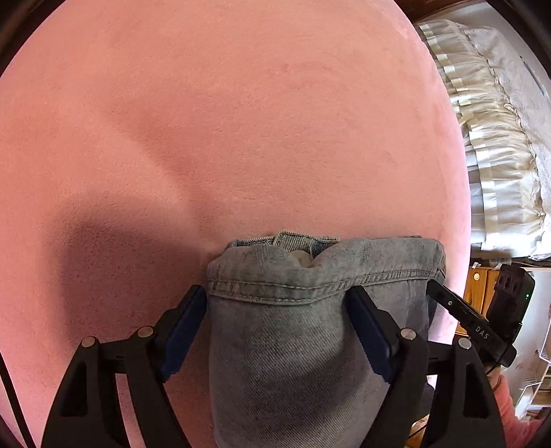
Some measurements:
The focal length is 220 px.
**Depth comparison between point x=324, y=223 and point x=388, y=154: which is farther? Reply in plain English.**
I'd go with point x=388, y=154.

**how far is it the pink plush blanket @ x=238, y=115 to point x=126, y=191
Roughly is fine. Reply in plain English. Answer "n/a" if you can't see it.**
Best guess: 7cm.

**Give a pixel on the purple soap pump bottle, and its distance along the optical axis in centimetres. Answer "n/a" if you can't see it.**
n/a

